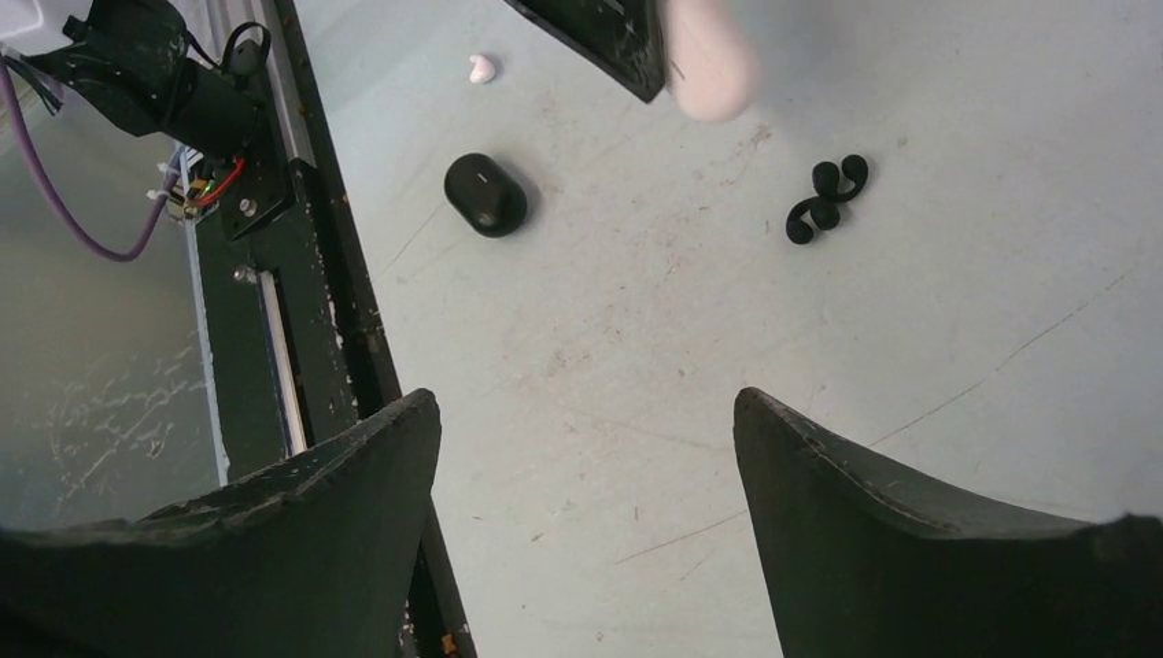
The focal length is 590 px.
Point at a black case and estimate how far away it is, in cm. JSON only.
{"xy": [484, 192], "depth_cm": 36.5}
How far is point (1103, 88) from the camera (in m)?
0.268
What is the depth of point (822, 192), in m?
0.299
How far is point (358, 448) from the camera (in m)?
0.102
